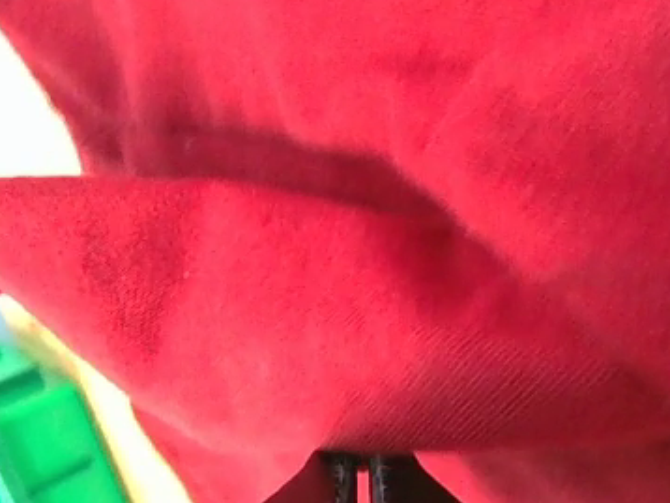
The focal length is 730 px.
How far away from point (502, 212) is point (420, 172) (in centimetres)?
2.0

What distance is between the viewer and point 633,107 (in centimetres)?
8.5

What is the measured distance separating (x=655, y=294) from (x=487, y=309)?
0.03 m

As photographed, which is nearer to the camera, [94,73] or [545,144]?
[545,144]

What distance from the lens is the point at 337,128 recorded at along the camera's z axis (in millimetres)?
136

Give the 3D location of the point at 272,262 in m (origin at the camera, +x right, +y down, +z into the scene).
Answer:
(-0.011, 0.002, 0.131)

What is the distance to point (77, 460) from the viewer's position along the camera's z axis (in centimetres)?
42.9

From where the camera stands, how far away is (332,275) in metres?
0.12

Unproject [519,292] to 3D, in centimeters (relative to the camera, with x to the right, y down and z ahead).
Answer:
(2.7, 0.6, 10.5)

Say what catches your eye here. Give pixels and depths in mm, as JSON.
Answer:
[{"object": "dark red t-shirt", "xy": [568, 163], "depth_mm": 93}, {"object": "green tray", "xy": [43, 444], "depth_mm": 418}]

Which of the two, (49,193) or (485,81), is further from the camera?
(49,193)

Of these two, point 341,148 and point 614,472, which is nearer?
point 614,472

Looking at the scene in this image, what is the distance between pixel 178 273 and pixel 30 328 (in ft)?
1.29

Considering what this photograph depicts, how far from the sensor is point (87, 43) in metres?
0.21

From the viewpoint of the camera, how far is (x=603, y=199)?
9.0cm

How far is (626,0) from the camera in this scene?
0.277ft

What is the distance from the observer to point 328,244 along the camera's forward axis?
0.13 metres
